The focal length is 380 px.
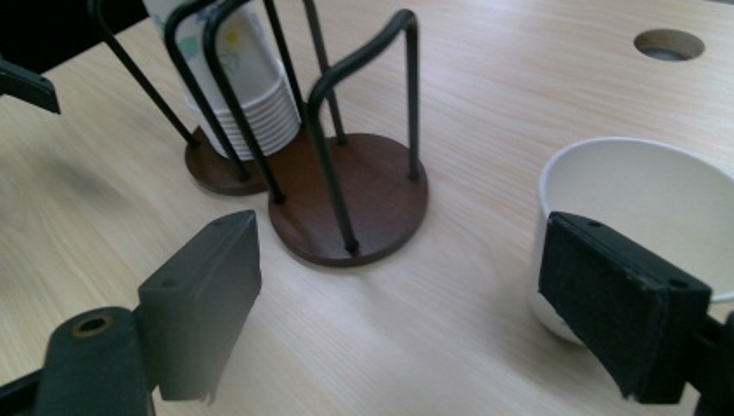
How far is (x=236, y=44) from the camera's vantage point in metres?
0.22

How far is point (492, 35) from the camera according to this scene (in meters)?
0.35

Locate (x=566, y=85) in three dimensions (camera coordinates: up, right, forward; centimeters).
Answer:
(9.6, 15.9, 29.6)

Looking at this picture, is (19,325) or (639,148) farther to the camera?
(19,325)

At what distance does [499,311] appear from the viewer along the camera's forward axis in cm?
19.8

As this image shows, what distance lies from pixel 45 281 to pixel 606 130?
0.40 meters

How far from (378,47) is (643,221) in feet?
0.47

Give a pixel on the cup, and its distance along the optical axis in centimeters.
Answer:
[630, 186], 16.8 centimeters

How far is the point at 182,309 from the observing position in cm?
6.5

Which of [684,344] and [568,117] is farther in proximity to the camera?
[568,117]

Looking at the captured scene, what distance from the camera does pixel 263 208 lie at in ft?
0.86

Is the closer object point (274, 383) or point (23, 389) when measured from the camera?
point (23, 389)

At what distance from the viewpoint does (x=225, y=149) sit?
0.801ft

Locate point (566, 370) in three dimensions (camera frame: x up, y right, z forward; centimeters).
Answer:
(-7.7, 9.5, 17.6)

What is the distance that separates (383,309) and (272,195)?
4.05 inches

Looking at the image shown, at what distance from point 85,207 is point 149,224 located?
0.219ft

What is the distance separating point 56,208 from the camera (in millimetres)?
294

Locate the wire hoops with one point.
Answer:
(364,122)

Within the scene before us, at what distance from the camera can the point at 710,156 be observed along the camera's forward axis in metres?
0.24
